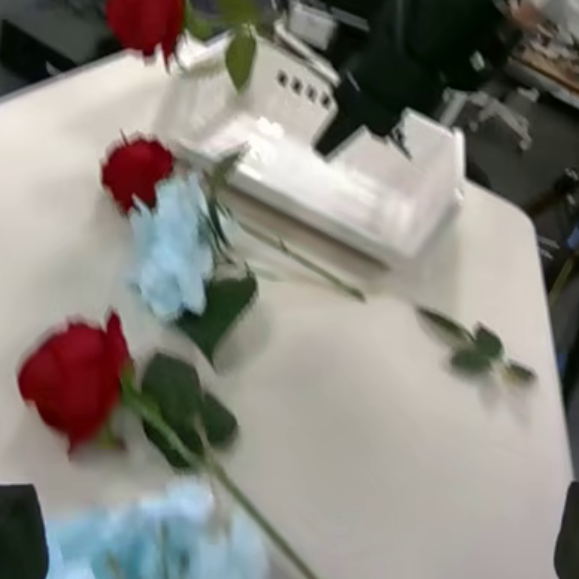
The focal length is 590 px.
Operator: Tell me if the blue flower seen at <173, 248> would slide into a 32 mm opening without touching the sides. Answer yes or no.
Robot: no
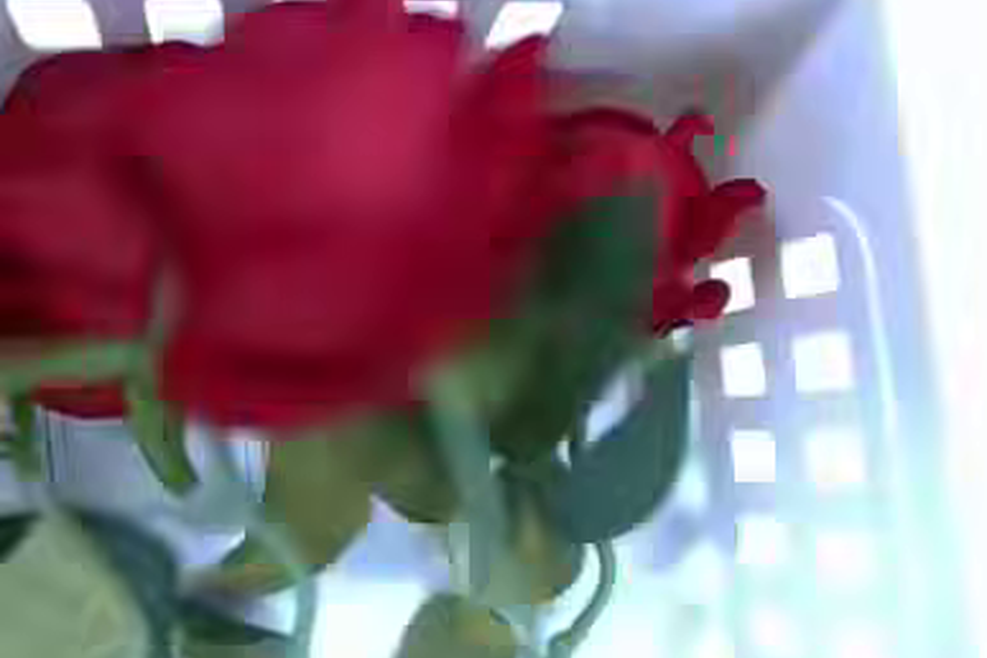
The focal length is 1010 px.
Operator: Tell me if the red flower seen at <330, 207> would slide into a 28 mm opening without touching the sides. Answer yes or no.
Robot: no
